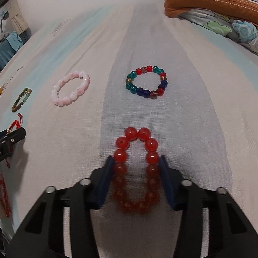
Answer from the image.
Is the bed near (223,129) more distant from the camera than 20 cm? (Y/N)

N

Pixel (182,159) vs pixel (181,119), which is nearer the lens? Tell me briefly.

Closer: pixel (182,159)

what is distance of pixel (179,186) to the camera
Give it in cm. Tell me briefly.

The depth is 7.0 cm.

Does pixel (101,141) fall at a range of less than 10 cm from the camera? (Y/N)

N

distance from camera to pixel (183,142)? Give it in cm. Tell me briefly.

Close to 12.2 cm.

How long would a straight line from pixel (182,159) to the bed near (223,129) be? Give it in cm. Tell me briefly.

Close to 7.4 cm.

I want to know how far pixel (158,216) is from the camera. Give it in cm. Tell me briefly.

It's roughly 9.2 cm from the lens.

